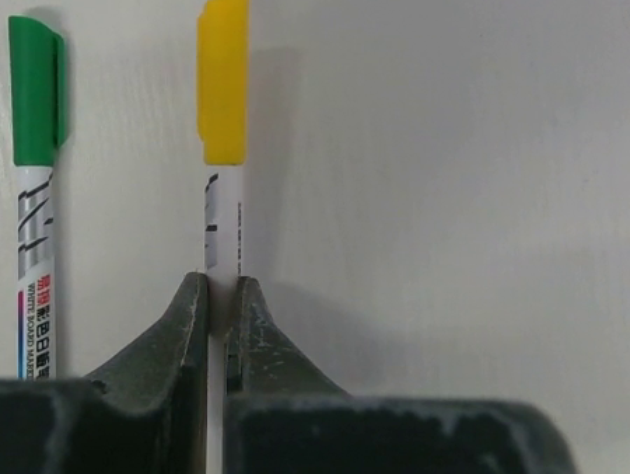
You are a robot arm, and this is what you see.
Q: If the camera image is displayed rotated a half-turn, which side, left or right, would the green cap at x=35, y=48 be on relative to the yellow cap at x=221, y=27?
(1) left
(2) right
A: (2) right
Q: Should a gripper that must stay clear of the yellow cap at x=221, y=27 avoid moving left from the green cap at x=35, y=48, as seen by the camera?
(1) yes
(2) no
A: (2) no
